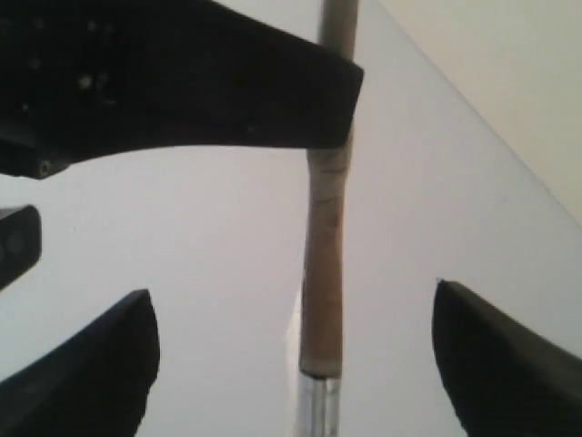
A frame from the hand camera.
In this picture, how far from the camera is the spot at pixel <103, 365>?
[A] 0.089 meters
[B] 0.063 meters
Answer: [A] 0.089 meters
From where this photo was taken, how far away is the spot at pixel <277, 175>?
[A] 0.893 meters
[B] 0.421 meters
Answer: [B] 0.421 meters
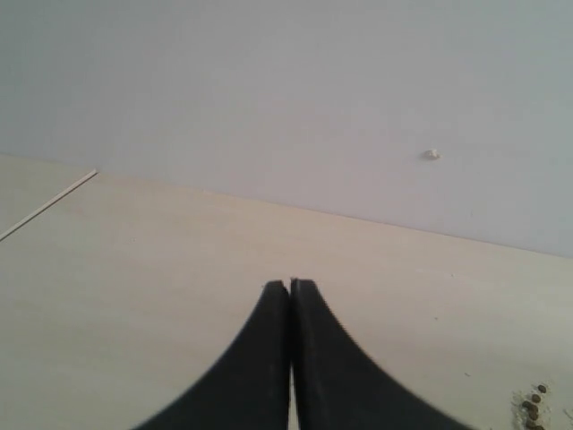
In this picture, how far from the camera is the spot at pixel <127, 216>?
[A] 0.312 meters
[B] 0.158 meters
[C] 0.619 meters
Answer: [C] 0.619 meters
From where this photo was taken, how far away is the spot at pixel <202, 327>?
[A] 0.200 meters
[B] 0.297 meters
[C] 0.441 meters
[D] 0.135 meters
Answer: [C] 0.441 meters
